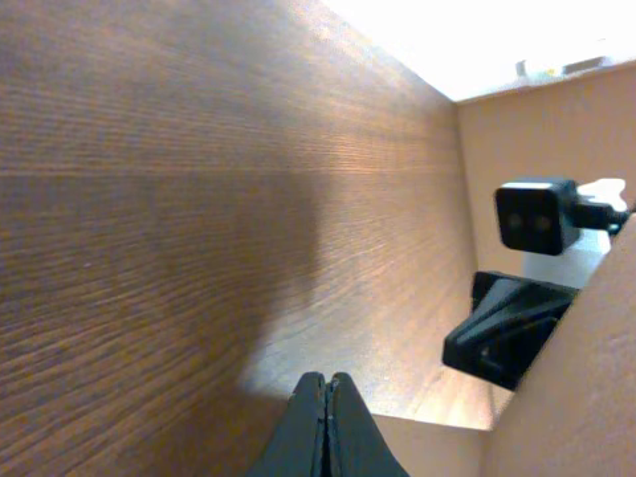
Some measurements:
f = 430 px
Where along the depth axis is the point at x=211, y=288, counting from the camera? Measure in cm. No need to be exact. ~21 cm
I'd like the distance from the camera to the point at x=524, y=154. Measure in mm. ~839 mm
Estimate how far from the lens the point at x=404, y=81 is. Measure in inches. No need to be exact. ~21 in
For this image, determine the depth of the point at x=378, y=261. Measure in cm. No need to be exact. ~41 cm
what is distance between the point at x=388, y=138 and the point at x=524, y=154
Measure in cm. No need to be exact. ~50 cm
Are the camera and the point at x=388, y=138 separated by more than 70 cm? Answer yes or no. no
